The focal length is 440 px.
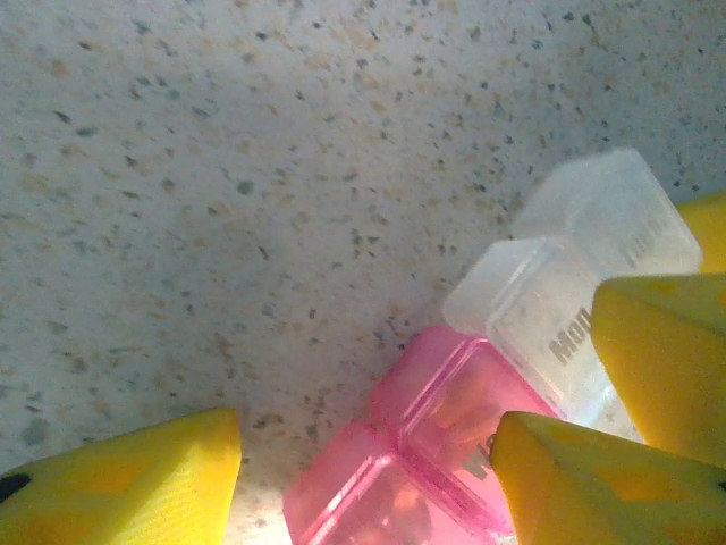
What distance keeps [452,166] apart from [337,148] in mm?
30

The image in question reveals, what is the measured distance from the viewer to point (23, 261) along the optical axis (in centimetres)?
8.3

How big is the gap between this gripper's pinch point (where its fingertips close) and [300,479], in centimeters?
2.2

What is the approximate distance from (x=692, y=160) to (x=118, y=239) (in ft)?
0.55

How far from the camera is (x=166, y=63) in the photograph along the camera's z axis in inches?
3.56

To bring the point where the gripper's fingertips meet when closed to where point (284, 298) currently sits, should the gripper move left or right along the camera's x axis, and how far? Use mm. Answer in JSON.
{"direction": "left", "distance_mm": 19}

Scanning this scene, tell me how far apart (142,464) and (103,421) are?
25 mm

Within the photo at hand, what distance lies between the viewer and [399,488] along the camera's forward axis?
87 mm

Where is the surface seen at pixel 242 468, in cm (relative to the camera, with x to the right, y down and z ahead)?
(-2.7, 4.3, 9.7)

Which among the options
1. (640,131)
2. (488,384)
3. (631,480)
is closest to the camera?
(631,480)

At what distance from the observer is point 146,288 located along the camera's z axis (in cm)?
9.0

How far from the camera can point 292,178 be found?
9.9 cm

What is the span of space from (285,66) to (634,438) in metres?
0.14

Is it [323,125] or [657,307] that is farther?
[323,125]

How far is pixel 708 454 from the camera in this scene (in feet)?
0.22

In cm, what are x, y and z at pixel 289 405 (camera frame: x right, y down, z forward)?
(-1.7, 3.0, 10.0)

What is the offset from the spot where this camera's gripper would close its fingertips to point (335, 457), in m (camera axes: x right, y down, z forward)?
(-0.007, 0.007, 0.004)

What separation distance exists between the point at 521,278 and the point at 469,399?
0.089 ft

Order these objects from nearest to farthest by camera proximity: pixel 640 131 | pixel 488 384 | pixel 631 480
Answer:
pixel 631 480 < pixel 488 384 < pixel 640 131

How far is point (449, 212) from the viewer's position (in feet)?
0.37

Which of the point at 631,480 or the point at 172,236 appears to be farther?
the point at 172,236

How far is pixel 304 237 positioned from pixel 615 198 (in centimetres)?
7.1

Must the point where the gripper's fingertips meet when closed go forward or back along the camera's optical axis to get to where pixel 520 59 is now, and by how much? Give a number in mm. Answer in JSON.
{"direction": "forward", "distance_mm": 25}

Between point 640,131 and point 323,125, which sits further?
point 640,131

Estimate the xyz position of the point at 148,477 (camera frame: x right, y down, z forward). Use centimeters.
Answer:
(-3.1, 3.0, 6.3)

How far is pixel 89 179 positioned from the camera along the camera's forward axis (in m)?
0.09

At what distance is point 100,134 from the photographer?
0.09 m
